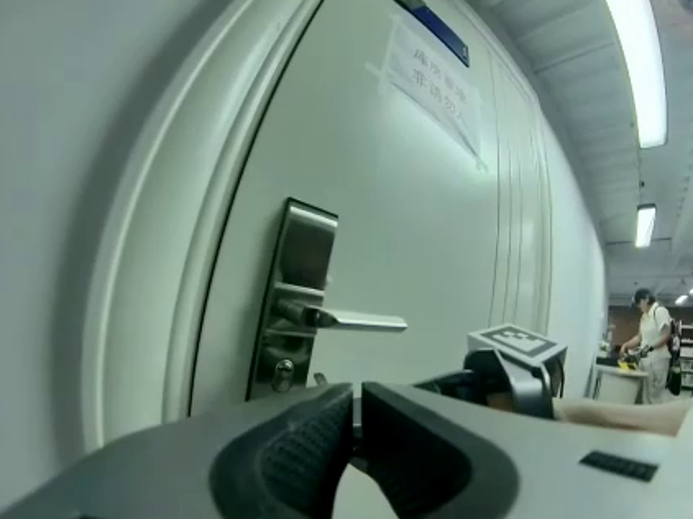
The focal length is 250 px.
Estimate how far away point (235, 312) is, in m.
0.25
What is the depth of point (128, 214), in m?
0.18
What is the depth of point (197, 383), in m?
0.23
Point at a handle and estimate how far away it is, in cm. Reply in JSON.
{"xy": [314, 314], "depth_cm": 24.0}
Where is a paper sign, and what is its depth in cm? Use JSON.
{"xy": [421, 69], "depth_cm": 44.1}
